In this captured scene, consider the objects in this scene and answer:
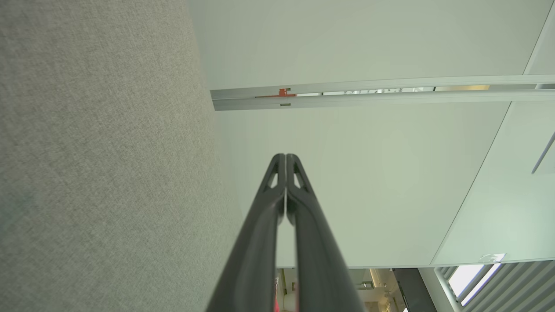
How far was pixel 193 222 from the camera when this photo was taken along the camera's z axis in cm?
29.2

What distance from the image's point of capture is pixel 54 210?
12.7 centimetres

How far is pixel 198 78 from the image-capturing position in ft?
1.060

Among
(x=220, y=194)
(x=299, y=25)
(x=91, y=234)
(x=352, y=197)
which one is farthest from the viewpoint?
(x=352, y=197)

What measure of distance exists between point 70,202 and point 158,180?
0.287ft

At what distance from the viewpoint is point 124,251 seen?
0.588ft

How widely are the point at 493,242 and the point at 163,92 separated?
4.852 feet

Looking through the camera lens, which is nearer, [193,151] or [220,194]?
[193,151]

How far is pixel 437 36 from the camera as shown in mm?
566

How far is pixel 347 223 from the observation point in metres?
0.978

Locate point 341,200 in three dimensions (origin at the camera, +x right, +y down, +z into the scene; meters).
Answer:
(0.270, 0.187, 0.906)

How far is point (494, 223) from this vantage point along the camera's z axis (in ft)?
3.033

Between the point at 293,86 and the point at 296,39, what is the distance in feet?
0.440

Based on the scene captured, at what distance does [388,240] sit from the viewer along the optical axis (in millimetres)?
1013

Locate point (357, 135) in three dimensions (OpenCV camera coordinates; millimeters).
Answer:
(280, -73, 743)

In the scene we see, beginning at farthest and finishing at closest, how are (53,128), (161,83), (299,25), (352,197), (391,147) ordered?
(352,197), (391,147), (299,25), (161,83), (53,128)

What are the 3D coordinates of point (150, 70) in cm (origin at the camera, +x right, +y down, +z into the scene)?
(-13.0, -8.8, 21.4)

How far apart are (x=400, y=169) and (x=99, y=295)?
0.893 meters

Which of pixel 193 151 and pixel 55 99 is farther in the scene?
pixel 193 151

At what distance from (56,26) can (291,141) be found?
0.672m

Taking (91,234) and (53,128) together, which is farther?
(91,234)

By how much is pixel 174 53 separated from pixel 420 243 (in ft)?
4.067

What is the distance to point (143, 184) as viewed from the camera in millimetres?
202
